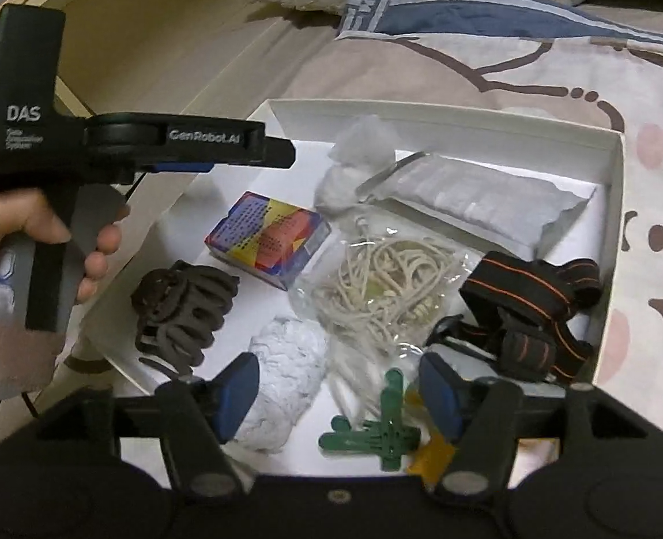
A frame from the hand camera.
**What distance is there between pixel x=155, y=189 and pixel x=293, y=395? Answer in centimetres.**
37.5 cm

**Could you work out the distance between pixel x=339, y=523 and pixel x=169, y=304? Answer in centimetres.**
26.2 cm

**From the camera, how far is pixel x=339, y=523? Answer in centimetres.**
5.0 cm

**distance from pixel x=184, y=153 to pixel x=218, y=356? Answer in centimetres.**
17.0 cm

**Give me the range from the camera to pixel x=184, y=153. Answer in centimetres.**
17.8 cm

